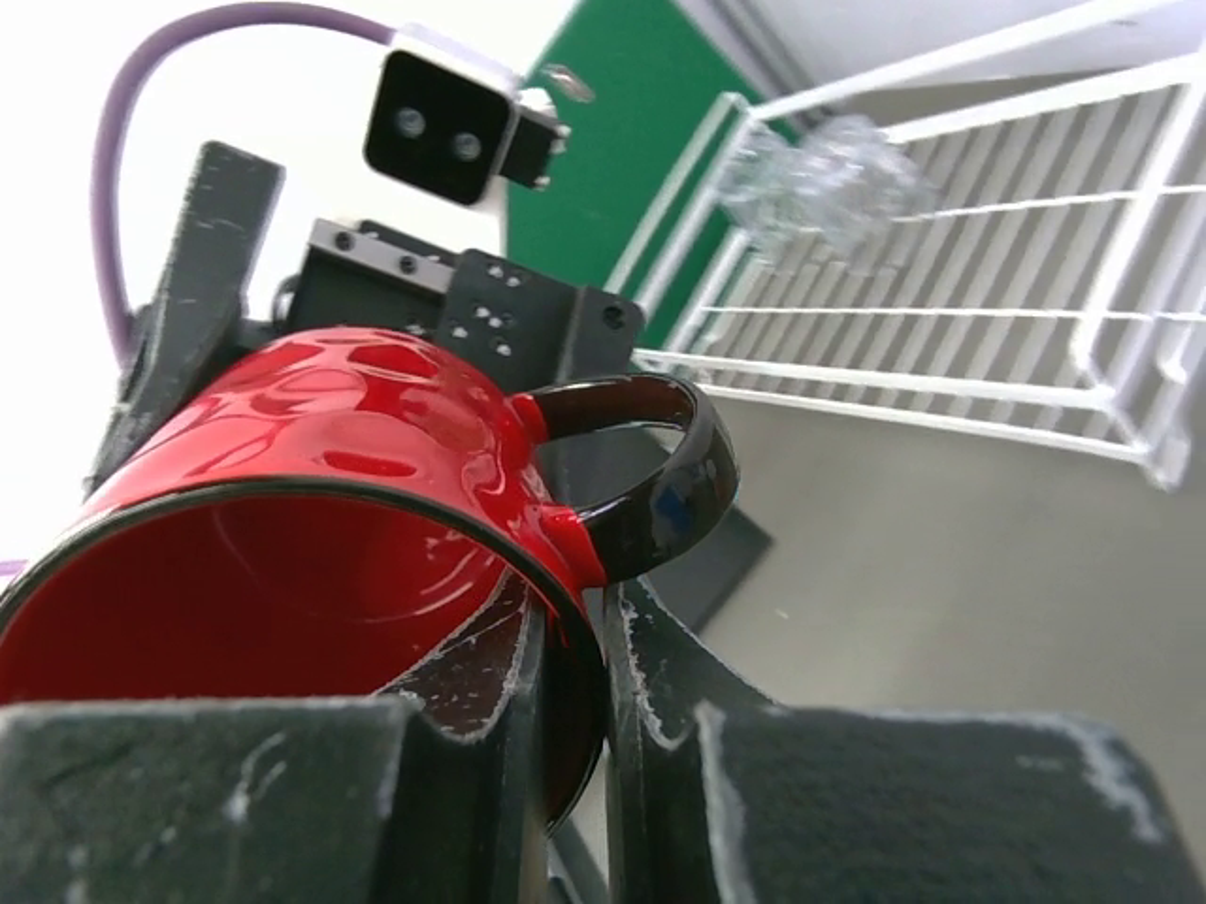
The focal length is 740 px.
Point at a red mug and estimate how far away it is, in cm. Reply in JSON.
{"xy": [153, 597], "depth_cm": 12.5}
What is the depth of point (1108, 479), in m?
0.408
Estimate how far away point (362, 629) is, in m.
0.153
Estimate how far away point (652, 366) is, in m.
0.690
